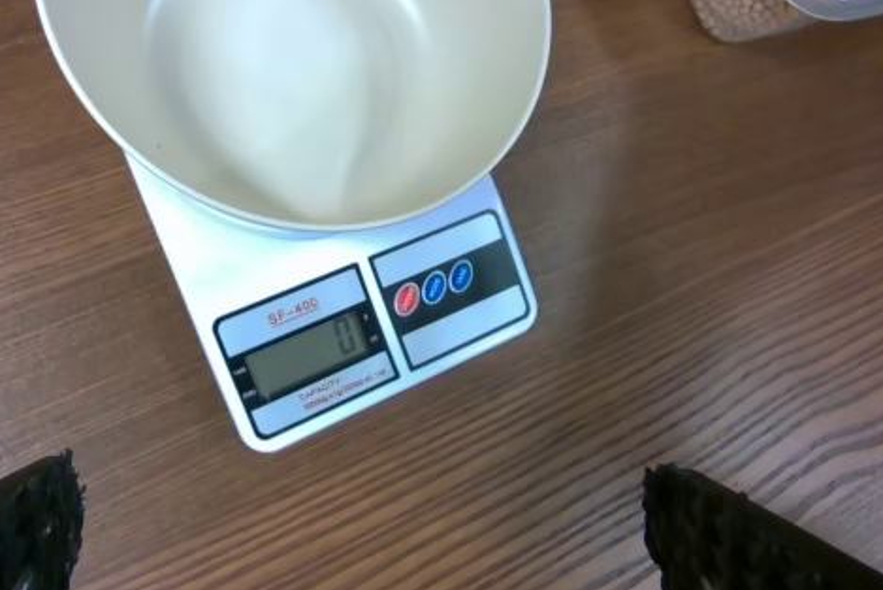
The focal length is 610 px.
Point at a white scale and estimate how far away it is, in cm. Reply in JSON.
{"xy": [345, 313], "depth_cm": 26.9}
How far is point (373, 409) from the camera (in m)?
0.287
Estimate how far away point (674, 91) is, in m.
0.355
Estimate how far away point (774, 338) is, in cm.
35.1
